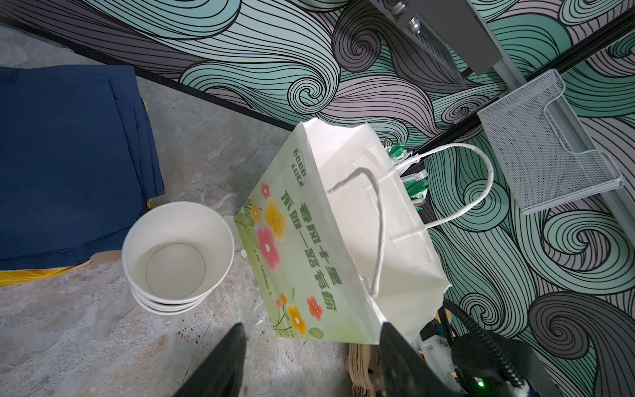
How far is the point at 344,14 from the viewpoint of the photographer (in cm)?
42.1

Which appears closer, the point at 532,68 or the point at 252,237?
the point at 252,237

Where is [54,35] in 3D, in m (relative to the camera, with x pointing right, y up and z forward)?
(-0.439, 0.269, 0.379)

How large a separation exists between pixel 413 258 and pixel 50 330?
1.404 ft

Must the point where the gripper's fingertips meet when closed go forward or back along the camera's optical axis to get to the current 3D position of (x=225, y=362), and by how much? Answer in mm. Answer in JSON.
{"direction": "back", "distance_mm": 25}

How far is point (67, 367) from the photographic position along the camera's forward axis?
24.9 cm

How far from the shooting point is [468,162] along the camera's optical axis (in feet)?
2.276

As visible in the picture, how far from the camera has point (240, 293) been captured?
1.229ft

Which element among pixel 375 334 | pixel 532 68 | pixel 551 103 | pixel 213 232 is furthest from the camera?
pixel 532 68

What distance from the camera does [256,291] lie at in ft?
1.279

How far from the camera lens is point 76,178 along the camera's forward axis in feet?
0.892

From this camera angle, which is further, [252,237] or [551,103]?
[551,103]

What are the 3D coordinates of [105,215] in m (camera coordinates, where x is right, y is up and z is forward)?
(-0.256, -0.012, 0.275)

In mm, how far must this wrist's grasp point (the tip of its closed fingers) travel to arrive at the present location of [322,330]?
194

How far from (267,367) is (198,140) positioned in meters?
0.400

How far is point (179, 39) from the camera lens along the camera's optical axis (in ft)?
1.378

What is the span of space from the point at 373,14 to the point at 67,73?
49.4 cm

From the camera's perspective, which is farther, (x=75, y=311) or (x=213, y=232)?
(x=75, y=311)

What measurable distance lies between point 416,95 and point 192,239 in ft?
2.072

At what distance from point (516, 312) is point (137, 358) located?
2.628ft

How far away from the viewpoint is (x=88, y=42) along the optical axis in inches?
15.71

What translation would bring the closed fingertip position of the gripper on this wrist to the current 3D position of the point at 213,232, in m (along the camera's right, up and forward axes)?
(-0.109, 0.022, 0.152)

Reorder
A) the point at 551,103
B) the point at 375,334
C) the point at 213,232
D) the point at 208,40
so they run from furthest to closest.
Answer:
1. the point at 551,103
2. the point at 208,40
3. the point at 213,232
4. the point at 375,334

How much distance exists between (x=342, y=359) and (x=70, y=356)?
396 mm

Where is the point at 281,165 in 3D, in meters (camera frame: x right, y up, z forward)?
(-0.035, 0.041, 0.254)

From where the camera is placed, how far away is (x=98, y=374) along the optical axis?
0.259 metres

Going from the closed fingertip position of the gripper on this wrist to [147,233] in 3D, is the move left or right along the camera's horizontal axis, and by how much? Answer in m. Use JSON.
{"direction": "left", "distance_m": 0.159}
